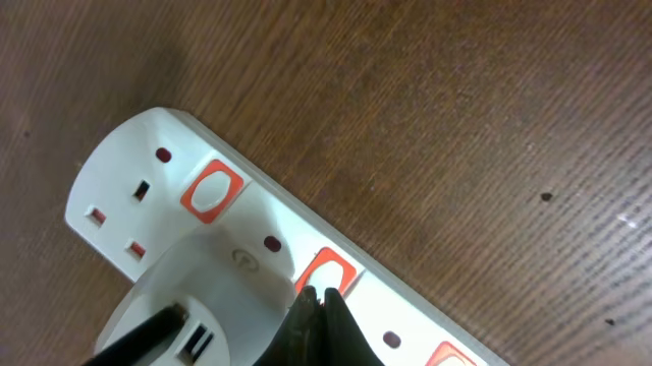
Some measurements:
the point at <275, 160> distance from viewpoint:
0.15 metres.
true distance the point at <573, 349> to the point at <529, 53>:
0.12 metres.
the point at <321, 140> vs the point at <55, 341> nearer:
The point at <321, 140>.
depth of the point at <529, 53>:
0.13 metres.
the point at <141, 147> distance from the point at <321, 140>:
0.07 metres.
the point at <573, 349> depth value:
0.13 metres.
the point at <141, 147> depth estimate:
0.13 metres.
